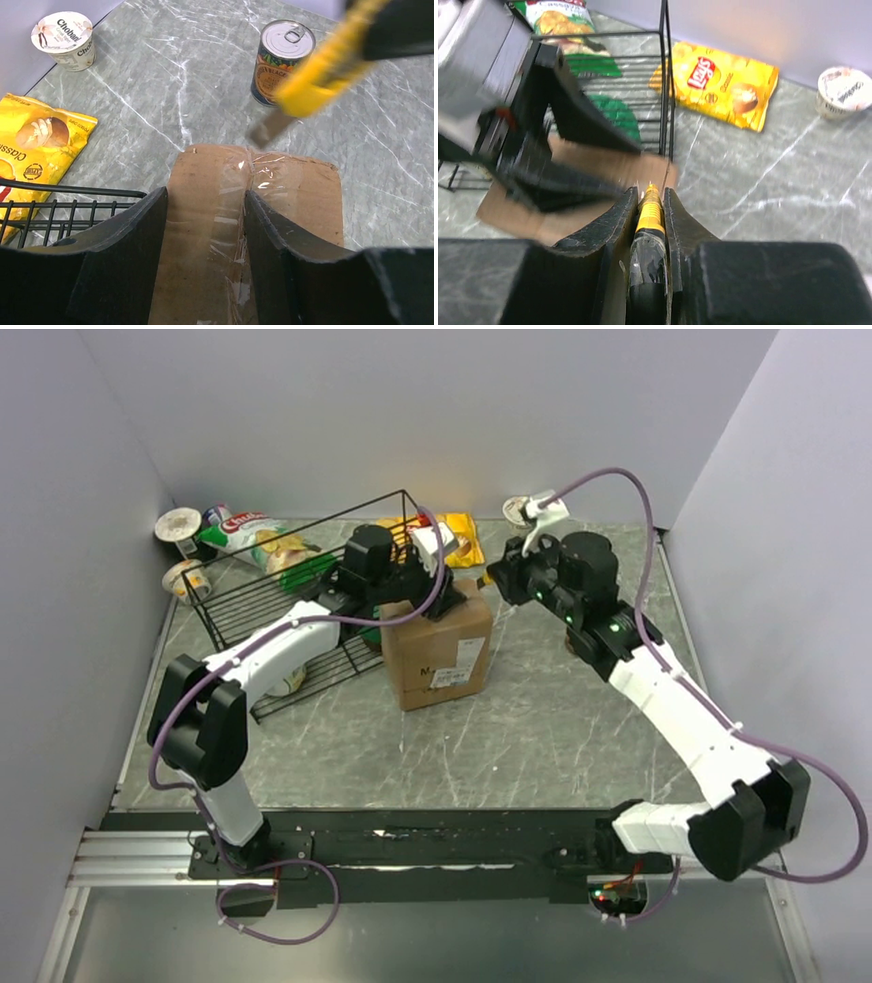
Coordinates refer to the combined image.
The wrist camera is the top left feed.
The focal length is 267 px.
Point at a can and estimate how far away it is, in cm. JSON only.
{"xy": [283, 53], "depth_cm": 34.8}
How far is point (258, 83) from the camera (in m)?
0.410
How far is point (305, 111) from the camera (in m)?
0.108
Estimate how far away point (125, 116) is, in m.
0.429
